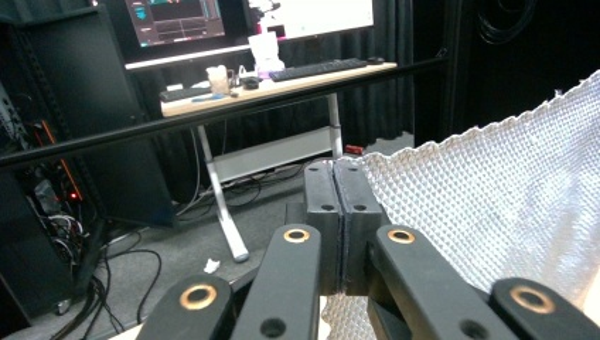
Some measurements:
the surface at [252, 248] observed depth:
148 cm.
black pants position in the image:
Not in view.
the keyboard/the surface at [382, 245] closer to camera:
The surface at [382, 245].
